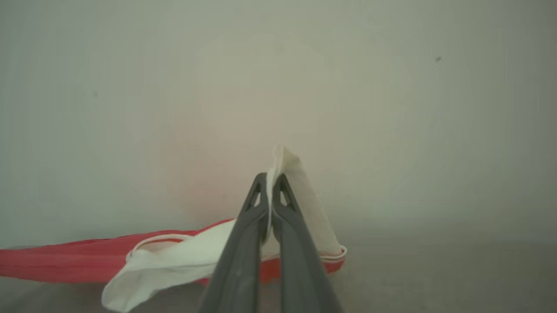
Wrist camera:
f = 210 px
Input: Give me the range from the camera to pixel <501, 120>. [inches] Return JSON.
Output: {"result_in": 12.2}
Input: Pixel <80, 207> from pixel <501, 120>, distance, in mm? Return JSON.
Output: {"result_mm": 880}
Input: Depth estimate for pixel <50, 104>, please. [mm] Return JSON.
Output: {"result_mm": 408}
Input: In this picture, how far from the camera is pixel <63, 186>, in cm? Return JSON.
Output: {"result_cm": 49.9}
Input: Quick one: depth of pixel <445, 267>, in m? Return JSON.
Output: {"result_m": 0.235}
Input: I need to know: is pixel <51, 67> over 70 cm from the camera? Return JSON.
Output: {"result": false}
